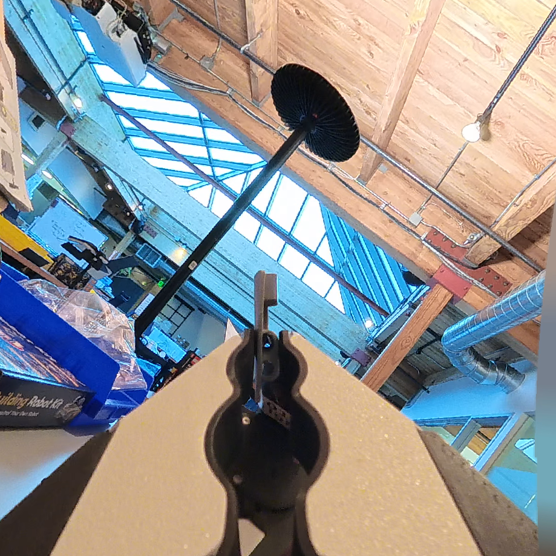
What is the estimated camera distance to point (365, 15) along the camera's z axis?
380.8 cm

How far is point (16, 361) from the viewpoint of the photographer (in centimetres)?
43.3

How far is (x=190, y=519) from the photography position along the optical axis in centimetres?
6.9

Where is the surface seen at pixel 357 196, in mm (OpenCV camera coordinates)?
(761, -667, 4939)

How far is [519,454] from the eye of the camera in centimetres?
419.2

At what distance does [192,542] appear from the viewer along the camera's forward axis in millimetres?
65

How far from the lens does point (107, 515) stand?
0.229 feet

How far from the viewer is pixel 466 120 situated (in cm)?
385.7

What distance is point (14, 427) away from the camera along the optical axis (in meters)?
0.459

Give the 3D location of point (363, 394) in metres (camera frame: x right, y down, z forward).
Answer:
(0.019, 0.026, 0.102)

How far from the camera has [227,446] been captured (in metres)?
0.097

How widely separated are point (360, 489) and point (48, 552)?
49 millimetres

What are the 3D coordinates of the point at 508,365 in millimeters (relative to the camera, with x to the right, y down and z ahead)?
(2358, 958, 4910)
